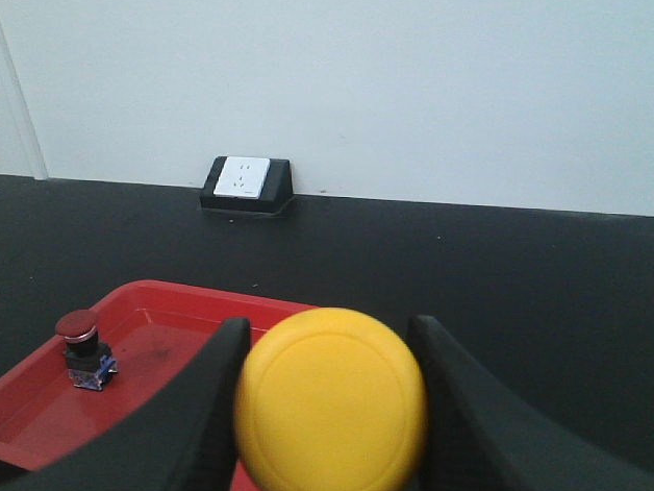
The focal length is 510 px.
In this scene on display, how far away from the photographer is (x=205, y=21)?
33.52 inches

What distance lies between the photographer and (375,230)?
807 mm

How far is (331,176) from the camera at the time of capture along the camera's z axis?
3.034 feet

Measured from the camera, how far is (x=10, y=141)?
1105mm

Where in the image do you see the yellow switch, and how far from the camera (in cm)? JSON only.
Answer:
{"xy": [331, 401], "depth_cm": 9.8}

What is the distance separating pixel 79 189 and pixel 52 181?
0.095 m

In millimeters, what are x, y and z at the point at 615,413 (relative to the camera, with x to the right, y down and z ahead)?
(257, 149, 469)

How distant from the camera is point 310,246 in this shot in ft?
2.546

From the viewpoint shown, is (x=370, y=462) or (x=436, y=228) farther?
(x=436, y=228)

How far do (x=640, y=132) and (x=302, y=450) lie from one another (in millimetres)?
822

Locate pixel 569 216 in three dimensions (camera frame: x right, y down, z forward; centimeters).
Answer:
(37.8, -4.6, 81.2)

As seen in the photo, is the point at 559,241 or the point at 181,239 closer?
the point at 559,241

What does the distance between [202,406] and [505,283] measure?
626 millimetres

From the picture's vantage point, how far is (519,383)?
50.8cm

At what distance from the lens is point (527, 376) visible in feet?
1.686

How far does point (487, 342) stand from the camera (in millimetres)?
562

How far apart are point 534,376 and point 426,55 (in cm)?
49.5

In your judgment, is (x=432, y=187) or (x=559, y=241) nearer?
(x=559, y=241)

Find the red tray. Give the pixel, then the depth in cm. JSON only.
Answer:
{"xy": [174, 342], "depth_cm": 58.9}
